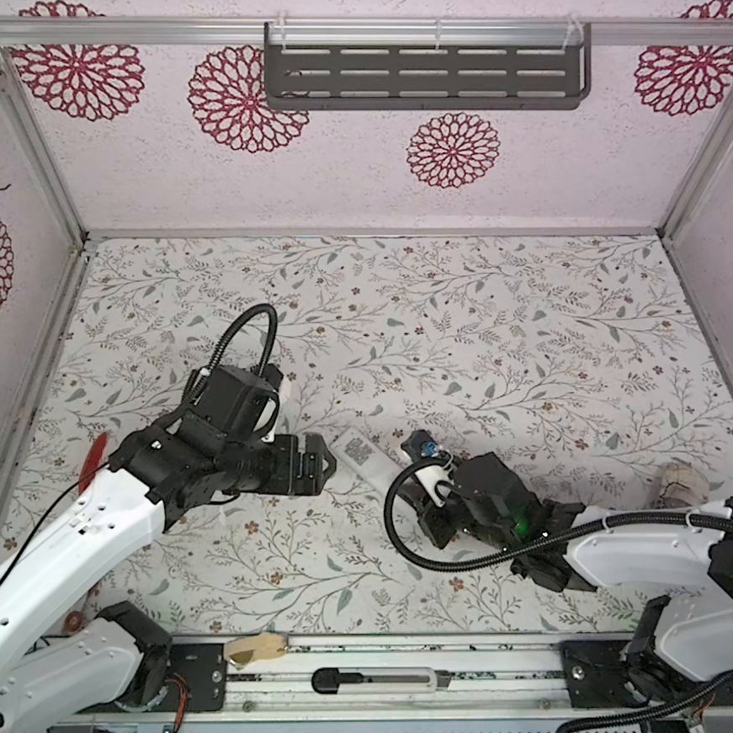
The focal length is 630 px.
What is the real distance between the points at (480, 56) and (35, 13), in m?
0.672
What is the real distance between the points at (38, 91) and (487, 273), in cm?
84.3
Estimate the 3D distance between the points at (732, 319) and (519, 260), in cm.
37.7
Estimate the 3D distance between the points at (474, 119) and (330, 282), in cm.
38.8
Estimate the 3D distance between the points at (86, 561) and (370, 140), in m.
0.838
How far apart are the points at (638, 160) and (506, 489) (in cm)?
77.3
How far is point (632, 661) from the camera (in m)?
0.677
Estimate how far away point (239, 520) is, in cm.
87.9
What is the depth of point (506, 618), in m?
0.801
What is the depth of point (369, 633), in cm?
78.9
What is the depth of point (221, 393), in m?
0.608
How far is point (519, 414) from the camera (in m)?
0.989
